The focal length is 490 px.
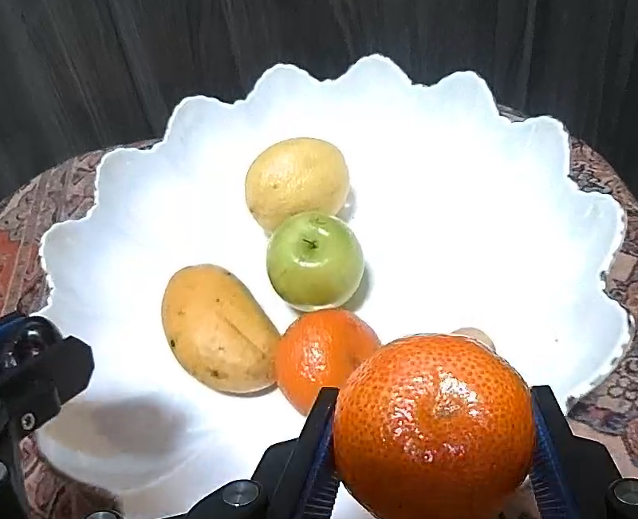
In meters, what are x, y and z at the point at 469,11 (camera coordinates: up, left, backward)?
(0.273, -0.151, -0.470)

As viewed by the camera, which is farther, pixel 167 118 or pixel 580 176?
pixel 167 118

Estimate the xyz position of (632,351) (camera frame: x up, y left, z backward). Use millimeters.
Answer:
(-46, -151, -201)

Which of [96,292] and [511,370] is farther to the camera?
[96,292]

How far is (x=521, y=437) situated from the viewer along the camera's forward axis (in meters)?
0.085

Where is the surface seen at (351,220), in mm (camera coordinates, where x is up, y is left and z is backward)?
(23, -19, -288)

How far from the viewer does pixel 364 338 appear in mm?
198

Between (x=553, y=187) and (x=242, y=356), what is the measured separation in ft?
0.549

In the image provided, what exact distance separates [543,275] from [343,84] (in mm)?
173

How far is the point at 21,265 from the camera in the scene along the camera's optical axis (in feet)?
1.108

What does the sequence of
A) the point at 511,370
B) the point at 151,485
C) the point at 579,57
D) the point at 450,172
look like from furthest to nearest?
the point at 579,57
the point at 450,172
the point at 151,485
the point at 511,370

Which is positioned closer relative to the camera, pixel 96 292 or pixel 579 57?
pixel 96 292

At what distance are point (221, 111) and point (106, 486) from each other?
0.229 m

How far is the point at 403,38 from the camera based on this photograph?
486mm

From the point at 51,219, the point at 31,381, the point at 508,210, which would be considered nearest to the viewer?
the point at 31,381

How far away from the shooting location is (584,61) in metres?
0.408

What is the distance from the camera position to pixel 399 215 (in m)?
0.280

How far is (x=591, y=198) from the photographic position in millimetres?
196

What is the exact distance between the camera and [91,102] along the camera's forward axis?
1.546ft

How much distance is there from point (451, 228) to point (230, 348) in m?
0.135

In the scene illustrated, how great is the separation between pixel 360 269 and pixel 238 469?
10.9 cm

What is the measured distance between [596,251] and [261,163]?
0.173 metres

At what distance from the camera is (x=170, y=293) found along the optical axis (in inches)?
9.35
